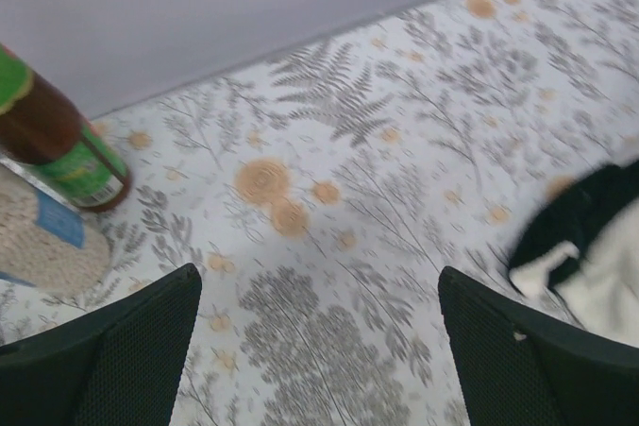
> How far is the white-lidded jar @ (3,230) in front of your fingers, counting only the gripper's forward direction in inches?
2
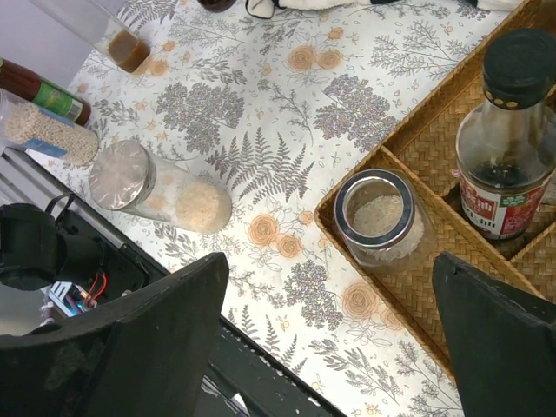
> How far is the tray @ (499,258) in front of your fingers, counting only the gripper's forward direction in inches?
4
